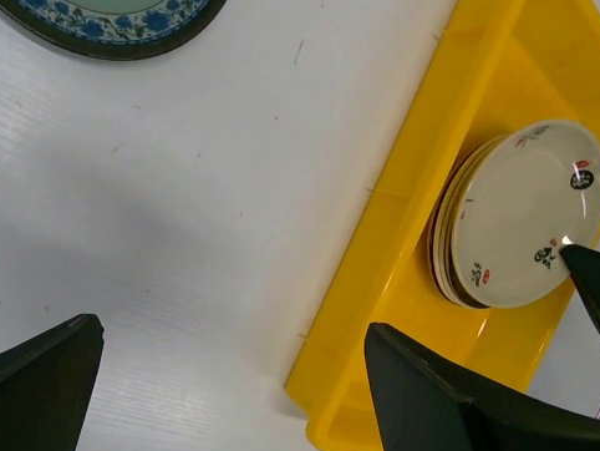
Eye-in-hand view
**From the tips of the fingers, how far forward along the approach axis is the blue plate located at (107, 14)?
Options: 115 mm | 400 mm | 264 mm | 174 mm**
174 mm

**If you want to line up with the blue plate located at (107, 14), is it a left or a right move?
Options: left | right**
left

